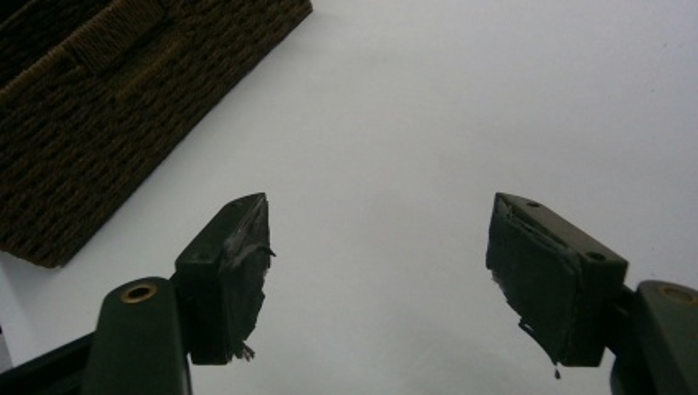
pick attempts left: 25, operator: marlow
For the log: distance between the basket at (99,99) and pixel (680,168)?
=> approx. 391 mm
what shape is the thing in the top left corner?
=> rectangular, with straight sides
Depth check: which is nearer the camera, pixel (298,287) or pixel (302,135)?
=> pixel (298,287)
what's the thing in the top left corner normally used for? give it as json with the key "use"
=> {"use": "storing or carrying things"}
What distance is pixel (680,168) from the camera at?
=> approx. 176 mm
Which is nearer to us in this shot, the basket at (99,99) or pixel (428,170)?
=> pixel (428,170)
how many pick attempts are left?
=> there are 25 pick attempts left.
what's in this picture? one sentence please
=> a dark brown woven basket sits on a plain white surface, with two worn dark gripper fingers in the foreground.
